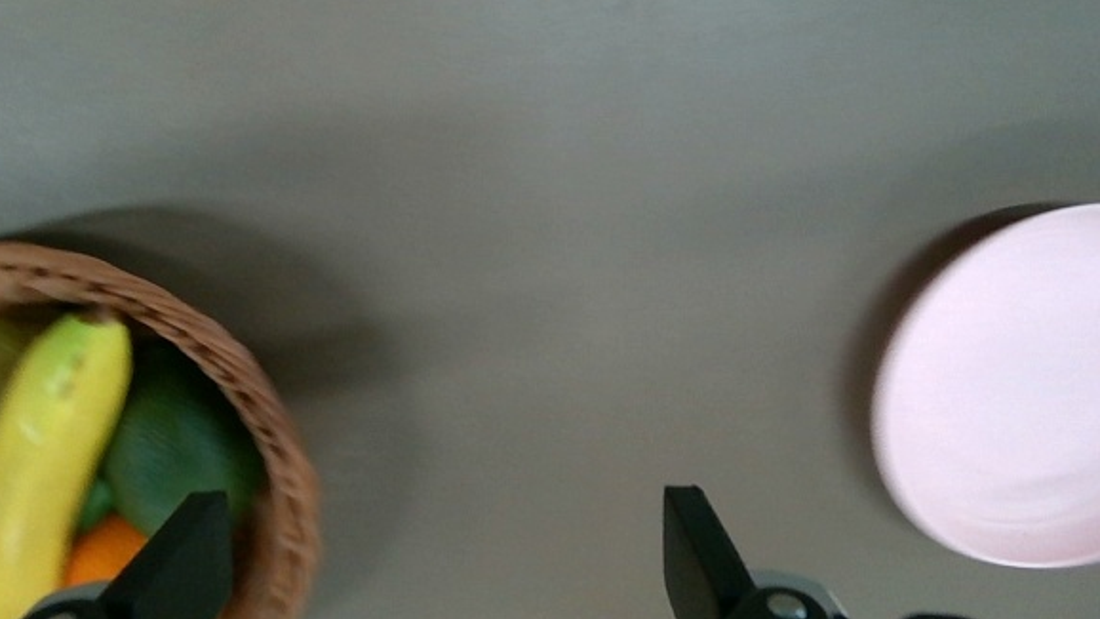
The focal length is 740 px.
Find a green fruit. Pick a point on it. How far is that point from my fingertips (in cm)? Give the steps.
Where the fingertips would meet: at (447, 501), depth ≈ 16.4 cm
Green fruit: at (179, 440), depth ≈ 30.4 cm
Forward = object depth - fingertip depth = 30.4 - 16.4 = 14.0 cm
Right of the fingertips ≈ -12.0 cm
Down from the fingertips ≈ 2.6 cm
Straight-line distance = √(forward² + right² + down²) = √(14.0² + (-12.0)² + 2.6²) = 18.6 cm
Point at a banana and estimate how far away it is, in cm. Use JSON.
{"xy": [61, 402], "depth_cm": 28.1}
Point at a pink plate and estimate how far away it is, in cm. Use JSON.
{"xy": [988, 387], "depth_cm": 38.1}
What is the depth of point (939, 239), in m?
0.372
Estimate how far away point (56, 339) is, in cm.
28.1
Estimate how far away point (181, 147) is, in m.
0.347
